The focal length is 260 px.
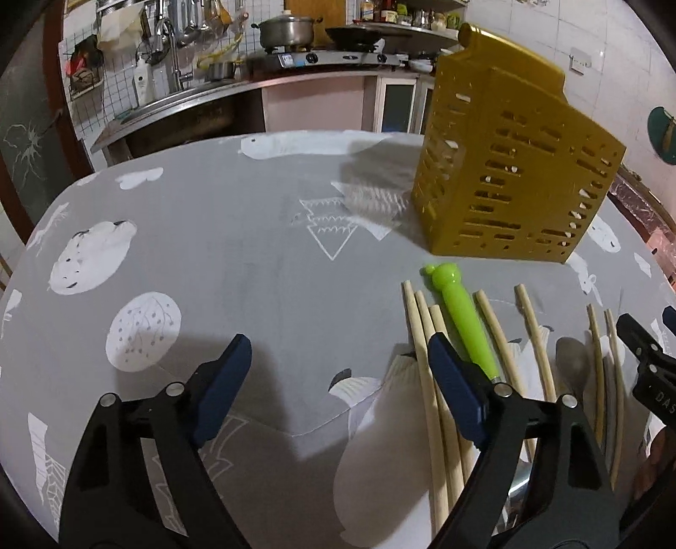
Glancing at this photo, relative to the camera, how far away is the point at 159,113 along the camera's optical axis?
1.781ft

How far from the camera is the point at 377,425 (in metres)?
0.10

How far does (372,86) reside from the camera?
101.7cm

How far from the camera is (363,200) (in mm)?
207

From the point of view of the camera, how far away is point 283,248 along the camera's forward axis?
169mm

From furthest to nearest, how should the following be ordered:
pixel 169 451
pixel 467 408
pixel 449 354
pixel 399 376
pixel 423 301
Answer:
pixel 423 301
pixel 399 376
pixel 449 354
pixel 467 408
pixel 169 451

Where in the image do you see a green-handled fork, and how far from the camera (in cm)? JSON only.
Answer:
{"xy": [462, 320], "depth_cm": 13.0}

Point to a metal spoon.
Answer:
(572, 362)

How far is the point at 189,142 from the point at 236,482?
986mm

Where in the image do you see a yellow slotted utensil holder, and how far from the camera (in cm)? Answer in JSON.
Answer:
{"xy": [513, 178], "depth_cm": 12.4}

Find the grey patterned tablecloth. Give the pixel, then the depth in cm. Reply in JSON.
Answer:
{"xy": [253, 253], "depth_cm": 16.7}

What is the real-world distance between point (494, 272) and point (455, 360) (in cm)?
10.8

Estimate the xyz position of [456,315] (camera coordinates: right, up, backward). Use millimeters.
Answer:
(66, -26, -134)

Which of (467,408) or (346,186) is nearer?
(467,408)

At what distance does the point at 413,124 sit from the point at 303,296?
4.984ft

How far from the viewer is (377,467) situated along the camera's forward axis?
0.292 feet

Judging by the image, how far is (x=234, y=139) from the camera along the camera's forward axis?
27.9 cm

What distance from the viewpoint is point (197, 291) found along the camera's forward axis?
0.14m

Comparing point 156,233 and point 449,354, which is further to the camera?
point 156,233

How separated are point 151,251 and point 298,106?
0.97 metres

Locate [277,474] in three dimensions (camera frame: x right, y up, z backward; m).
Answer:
(-0.026, -0.089, -0.085)
